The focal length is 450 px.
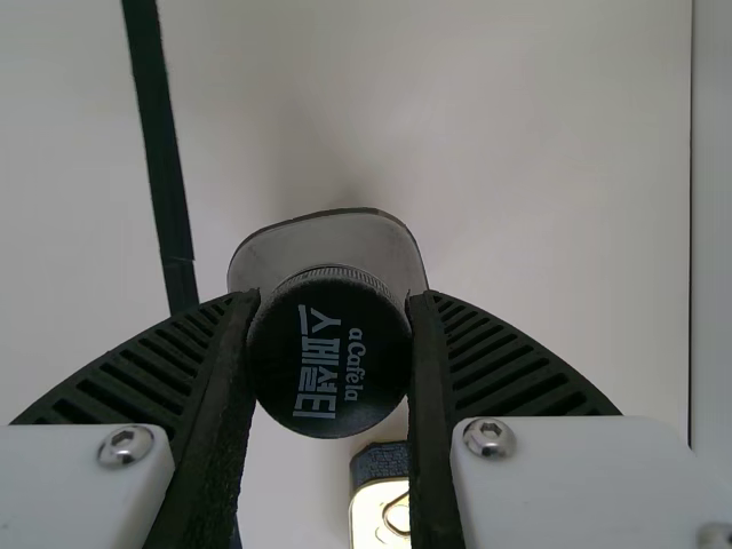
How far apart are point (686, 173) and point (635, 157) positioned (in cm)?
3.4

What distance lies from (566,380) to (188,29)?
26.4cm

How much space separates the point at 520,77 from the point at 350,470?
0.256 metres

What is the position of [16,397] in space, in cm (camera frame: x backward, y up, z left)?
(-27.2, -7.6, 21.4)

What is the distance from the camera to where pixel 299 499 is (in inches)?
11.37

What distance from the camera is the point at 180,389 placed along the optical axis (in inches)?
3.28

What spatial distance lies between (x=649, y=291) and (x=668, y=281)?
1.3 centimetres

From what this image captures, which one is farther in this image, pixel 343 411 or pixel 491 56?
pixel 491 56

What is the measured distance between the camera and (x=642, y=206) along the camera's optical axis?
27.1 centimetres

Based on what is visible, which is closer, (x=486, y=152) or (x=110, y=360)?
(x=110, y=360)

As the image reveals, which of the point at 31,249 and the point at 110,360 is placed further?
the point at 31,249

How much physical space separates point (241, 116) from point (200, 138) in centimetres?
2.7

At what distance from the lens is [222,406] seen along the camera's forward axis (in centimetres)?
7.8

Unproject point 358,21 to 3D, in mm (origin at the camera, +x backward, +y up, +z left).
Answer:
(-249, 141, 5)

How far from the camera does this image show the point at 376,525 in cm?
24.5

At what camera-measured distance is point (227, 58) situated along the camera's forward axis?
0.249 m

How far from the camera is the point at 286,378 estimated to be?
100 mm

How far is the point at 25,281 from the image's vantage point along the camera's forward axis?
0.263 m

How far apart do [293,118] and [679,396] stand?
0.983 feet

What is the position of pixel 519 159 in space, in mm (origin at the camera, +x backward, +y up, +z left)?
(-264, 67, -90)

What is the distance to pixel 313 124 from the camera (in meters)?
0.256
